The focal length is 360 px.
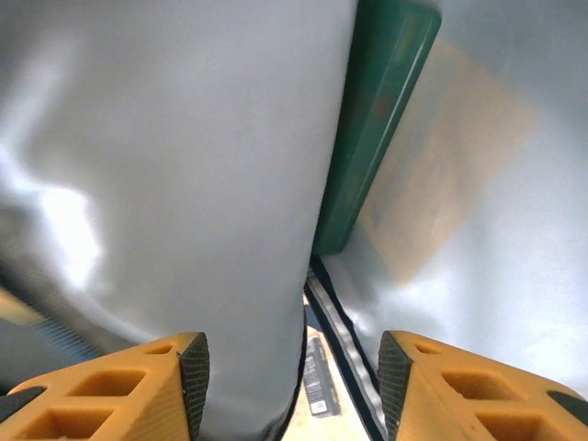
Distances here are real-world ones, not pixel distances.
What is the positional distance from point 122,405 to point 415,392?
0.053 meters

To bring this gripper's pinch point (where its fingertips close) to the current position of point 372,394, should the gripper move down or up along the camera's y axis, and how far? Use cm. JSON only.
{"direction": "down", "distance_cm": 7.7}

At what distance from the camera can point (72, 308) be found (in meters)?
0.122

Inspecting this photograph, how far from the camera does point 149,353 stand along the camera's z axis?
0.256ft

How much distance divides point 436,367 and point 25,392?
0.076 meters

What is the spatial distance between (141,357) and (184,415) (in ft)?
0.051

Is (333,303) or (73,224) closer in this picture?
(73,224)

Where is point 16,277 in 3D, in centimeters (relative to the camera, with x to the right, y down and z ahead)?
(-8.7, 1.8, 11.3)

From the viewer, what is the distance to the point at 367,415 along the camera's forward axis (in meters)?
0.226

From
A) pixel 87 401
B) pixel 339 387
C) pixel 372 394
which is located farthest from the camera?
pixel 339 387

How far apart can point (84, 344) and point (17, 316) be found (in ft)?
0.074

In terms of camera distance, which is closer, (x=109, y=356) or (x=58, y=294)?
(x=109, y=356)

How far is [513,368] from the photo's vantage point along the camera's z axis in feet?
0.232

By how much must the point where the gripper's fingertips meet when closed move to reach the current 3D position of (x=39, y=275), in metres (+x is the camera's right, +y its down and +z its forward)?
(-0.083, -0.015, 0.023)

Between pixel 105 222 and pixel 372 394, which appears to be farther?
pixel 372 394

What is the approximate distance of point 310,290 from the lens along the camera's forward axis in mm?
277

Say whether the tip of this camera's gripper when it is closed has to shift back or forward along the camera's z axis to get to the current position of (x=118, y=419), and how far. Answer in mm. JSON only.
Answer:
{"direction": "back", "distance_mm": 39}

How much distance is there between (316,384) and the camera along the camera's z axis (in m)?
0.433

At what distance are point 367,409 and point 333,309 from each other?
6.6cm

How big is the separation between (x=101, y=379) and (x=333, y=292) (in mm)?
214

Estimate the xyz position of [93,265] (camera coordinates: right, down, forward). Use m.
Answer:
(-0.070, 0.016, 0.127)

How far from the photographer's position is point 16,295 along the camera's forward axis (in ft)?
0.370

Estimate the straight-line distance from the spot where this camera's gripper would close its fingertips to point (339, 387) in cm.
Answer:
33.6

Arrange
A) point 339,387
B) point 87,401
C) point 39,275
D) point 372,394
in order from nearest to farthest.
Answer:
point 87,401, point 39,275, point 372,394, point 339,387

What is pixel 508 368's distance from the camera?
7.1cm

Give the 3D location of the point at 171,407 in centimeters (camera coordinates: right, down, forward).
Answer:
(-2.3, 3.7, 6.9)

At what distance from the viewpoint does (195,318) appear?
0.157 meters
